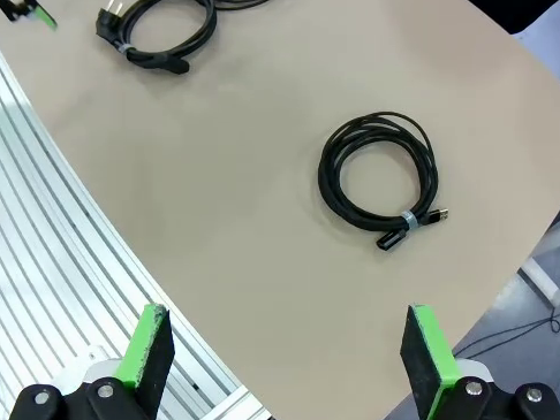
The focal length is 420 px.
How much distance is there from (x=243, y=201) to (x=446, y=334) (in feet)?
0.881

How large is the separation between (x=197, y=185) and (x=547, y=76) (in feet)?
1.719

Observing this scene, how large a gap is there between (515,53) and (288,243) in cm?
43.9

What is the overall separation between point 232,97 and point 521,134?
381mm

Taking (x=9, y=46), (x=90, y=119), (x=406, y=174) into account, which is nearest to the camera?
(x=406, y=174)

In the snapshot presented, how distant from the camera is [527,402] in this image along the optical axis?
8.3cm

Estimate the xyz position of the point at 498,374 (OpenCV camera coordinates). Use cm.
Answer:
(74.4, 55.9, 120.3)

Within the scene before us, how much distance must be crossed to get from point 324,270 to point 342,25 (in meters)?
0.333

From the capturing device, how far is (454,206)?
455 millimetres

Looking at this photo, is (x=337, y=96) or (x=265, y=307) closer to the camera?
(x=265, y=307)

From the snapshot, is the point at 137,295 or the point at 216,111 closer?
the point at 216,111

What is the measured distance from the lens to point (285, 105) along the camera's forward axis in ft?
1.623

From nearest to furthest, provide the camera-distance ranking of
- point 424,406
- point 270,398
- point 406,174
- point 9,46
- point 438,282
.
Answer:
point 424,406 → point 270,398 → point 438,282 → point 406,174 → point 9,46

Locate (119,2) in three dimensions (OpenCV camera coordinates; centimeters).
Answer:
(-24.9, -32.2, 55.7)

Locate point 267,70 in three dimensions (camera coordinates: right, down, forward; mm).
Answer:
(-15, -178, 510)

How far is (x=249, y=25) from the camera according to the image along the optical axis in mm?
533

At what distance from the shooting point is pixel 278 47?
0.521 meters

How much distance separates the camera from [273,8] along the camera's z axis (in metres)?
0.541

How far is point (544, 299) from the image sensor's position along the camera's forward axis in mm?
1265

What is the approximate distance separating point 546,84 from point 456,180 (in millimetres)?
238

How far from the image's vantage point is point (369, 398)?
39.8cm

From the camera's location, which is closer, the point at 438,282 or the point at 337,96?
the point at 438,282

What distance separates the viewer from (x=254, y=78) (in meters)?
0.507
